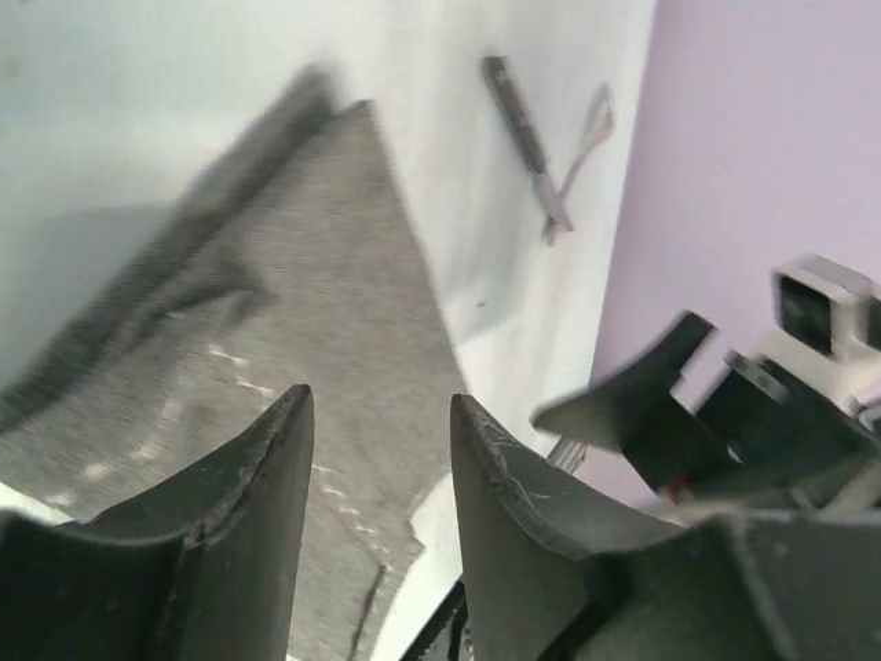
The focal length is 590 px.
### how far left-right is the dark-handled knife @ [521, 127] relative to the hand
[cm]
8.4 right

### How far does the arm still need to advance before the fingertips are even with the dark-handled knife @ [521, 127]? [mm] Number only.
248

